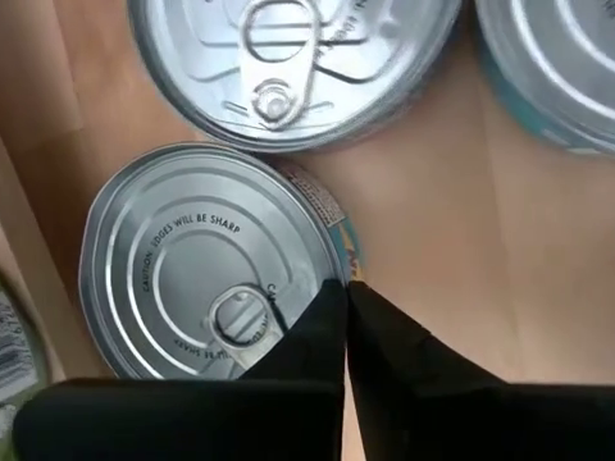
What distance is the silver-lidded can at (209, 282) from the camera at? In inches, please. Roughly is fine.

Depth: 5 in.

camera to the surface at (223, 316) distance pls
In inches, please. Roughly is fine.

Looks like 5 in.

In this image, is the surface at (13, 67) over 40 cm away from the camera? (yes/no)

no

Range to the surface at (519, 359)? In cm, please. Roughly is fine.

13 cm from the camera.

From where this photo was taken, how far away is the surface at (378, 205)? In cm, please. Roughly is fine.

13 cm or so.

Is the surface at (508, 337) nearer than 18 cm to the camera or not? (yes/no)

yes

